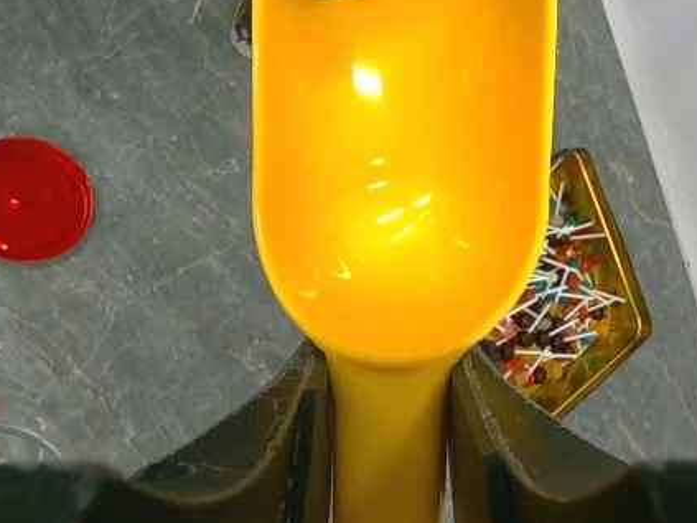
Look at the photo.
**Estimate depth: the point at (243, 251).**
41.0 centimetres

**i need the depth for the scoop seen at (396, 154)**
13.1 centimetres

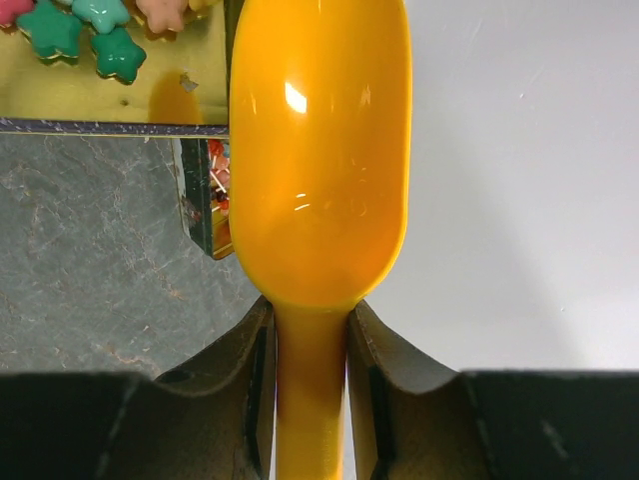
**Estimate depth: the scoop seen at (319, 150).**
11.0 centimetres

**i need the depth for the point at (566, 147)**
47.2 centimetres

